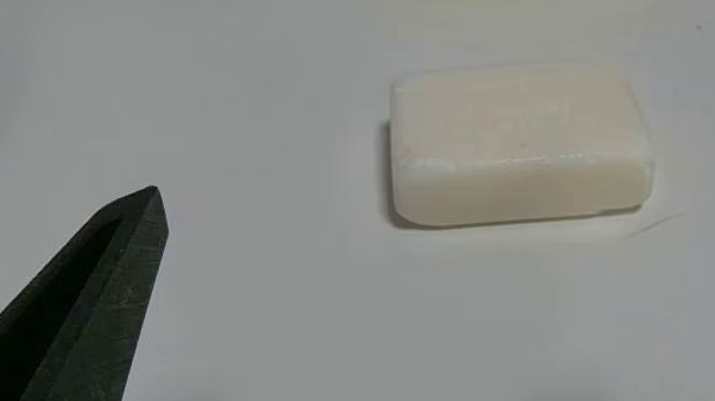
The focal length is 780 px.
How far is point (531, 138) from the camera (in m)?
0.268
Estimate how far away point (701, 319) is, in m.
0.246
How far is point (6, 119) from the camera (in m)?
0.358
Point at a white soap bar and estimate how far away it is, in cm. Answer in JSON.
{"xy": [520, 140], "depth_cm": 26.8}
